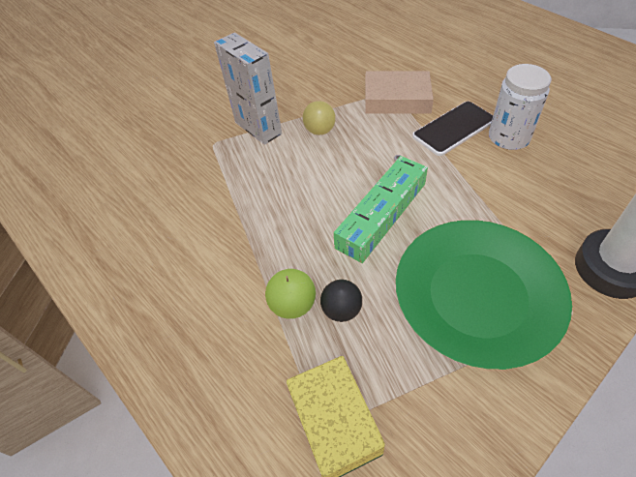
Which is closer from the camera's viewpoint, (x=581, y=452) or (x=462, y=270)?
(x=462, y=270)

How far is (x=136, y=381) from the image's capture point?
56.9cm

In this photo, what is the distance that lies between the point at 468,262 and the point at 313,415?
0.29 metres

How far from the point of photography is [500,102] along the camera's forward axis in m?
0.71

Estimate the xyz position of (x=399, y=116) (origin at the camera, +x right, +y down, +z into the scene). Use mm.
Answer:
(147, -220, 830)

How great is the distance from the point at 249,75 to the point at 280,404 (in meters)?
0.47

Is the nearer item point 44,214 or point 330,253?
point 330,253

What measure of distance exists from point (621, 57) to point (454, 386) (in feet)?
2.61

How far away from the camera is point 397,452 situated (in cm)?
49.5

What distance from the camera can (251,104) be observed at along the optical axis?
75.2cm

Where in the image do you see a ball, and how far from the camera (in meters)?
[341, 300], 0.554 meters

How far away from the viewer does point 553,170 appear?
2.384 feet

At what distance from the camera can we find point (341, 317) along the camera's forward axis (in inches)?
22.09

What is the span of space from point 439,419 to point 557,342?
0.17 meters

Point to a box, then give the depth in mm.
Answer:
(250,86), 718 mm

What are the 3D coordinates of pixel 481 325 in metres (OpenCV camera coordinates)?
(0.205, 0.109, 0.569)

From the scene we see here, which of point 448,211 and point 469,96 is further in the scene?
point 469,96

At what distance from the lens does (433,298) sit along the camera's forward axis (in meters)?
0.60

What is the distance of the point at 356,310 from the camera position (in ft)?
1.85
